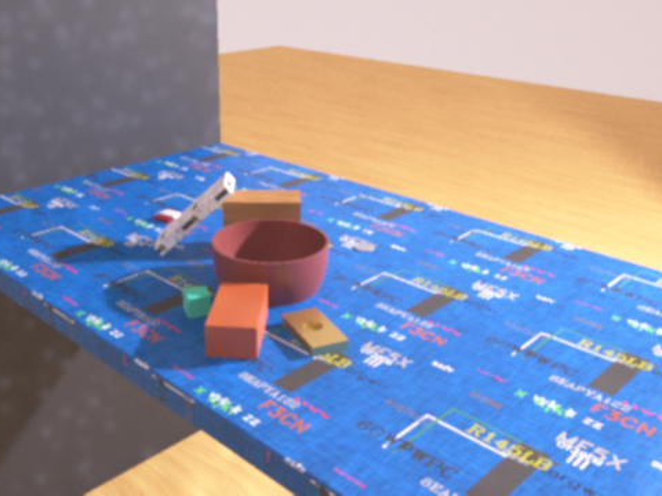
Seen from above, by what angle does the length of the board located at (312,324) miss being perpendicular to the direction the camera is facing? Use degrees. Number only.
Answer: 63
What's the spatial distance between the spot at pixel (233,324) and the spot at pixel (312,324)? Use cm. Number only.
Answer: 9.2
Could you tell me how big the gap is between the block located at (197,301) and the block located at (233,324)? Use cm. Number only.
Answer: 0.9
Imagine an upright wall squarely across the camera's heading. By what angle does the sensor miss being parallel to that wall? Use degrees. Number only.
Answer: 23
